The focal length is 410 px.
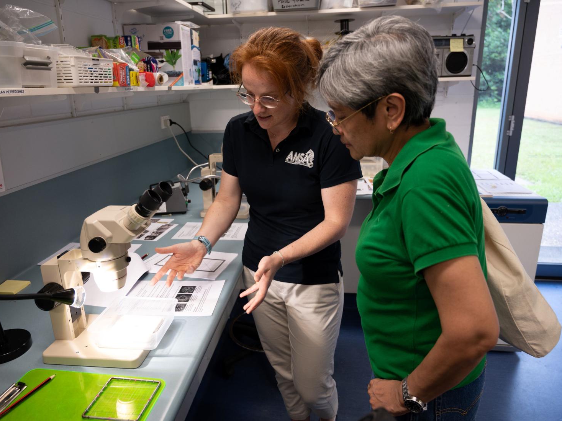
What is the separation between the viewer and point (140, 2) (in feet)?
6.80

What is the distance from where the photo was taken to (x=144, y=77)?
5.34ft

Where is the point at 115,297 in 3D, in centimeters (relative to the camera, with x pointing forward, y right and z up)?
(142, -58, -30)

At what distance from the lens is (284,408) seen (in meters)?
2.14

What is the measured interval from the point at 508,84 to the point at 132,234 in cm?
315

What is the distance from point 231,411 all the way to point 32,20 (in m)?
1.91

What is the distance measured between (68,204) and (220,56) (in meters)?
1.66

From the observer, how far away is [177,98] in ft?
10.3

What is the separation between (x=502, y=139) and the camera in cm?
328

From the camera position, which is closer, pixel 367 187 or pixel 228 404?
pixel 228 404

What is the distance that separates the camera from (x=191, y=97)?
131 inches

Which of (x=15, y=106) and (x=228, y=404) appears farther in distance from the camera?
(x=228, y=404)

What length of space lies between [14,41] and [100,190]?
3.59 ft

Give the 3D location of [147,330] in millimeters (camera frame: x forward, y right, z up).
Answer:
(1165, -382, -344)

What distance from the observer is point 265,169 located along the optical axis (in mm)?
1516

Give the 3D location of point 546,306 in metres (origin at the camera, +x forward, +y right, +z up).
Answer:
(1.05, 0.68, -0.24)

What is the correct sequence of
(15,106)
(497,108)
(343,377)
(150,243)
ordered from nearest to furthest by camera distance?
(15,106) → (150,243) → (343,377) → (497,108)

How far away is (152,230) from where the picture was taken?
2084 mm

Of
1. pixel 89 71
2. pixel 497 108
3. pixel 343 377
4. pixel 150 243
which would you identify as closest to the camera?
pixel 89 71

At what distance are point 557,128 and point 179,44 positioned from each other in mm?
2986

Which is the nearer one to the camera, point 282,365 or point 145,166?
point 282,365

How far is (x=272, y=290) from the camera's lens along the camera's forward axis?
158 centimetres

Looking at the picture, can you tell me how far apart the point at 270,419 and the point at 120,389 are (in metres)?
1.29
